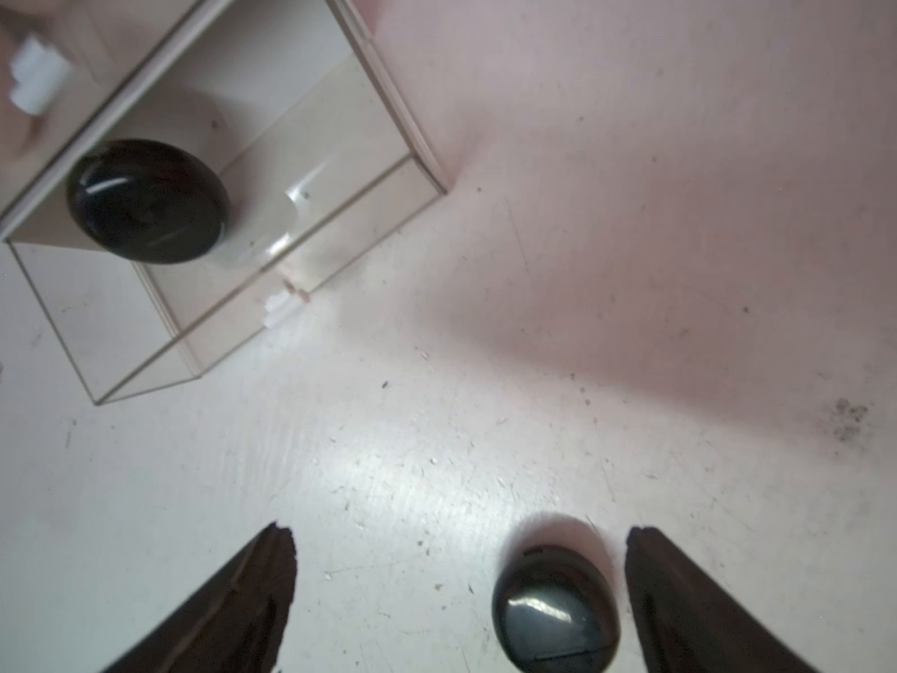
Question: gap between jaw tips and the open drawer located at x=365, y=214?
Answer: roughly 0.13 m

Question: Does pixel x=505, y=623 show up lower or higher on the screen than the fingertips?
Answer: lower

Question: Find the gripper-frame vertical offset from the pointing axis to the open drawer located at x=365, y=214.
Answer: up by 0.06 m

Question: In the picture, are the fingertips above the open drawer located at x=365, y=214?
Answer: no

